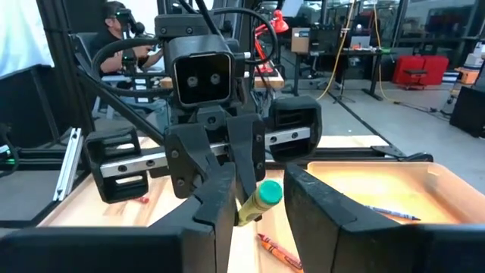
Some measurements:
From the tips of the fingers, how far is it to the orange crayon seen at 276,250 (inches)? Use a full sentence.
Distance from the claw tips to the orange crayon seen at 276,250 is estimated at 12 in.
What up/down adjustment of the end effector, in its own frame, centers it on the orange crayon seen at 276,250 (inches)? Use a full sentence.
The gripper's vertical error to the orange crayon seen at 276,250, expressed in its own frame, is 9 in down.
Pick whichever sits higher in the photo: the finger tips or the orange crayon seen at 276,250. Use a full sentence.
The finger tips are higher in the photo.
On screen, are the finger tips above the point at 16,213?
Yes.
